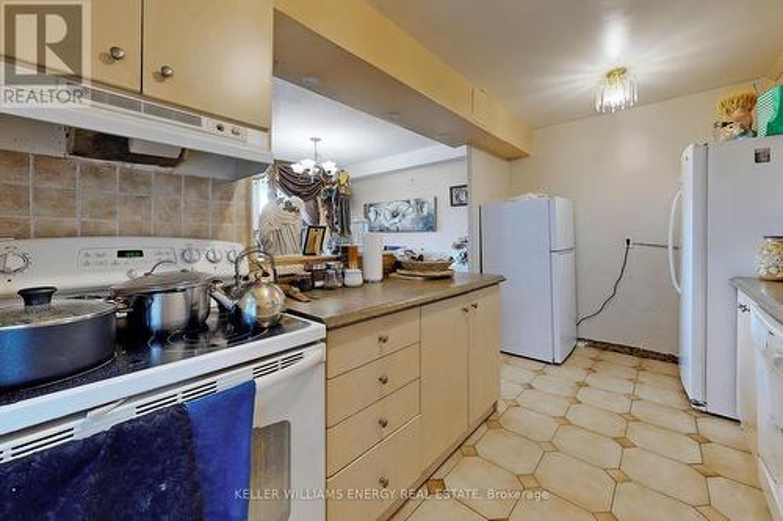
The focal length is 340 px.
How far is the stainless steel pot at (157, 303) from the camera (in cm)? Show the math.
Endpoints: (111, 290), (213, 283)
True size: about 25.4 cm
Size in pixels = sqrt((213 - 111)^2 + (290 - 283)^2) = 102 px
Depth = focal length * true size / size in pixels = 340 * 25.4 / 102 = 84.7 cm
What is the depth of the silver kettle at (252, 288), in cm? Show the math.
Endpoints: (233, 265), (284, 308)
True size: about 18.9 cm
Size in pixels = sqrt((284 - 233)^2 + (308 - 265)^2) = 67 px
Depth = focal length * true size / size in pixels = 340 * 18.9 / 67 = 95.9 cm
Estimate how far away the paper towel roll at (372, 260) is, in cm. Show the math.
Endpoints: (373, 232), (372, 282)
True size: about 27.2 cm
Size in pixels = sqrt((373 - 372)^2 + (282 - 232)^2) = 50 px
Depth = focal length * true size / size in pixels = 340 * 27.2 / 50 = 185.0 cm
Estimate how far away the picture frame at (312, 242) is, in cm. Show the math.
Endpoints: (316, 225), (311, 255)
True size: about 16.4 cm
Size in pixels = sqrt((316 - 311)^2 + (255 - 225)^2) = 30 px
Depth = focal length * true size / size in pixels = 340 * 16.4 / 30 = 185.9 cm
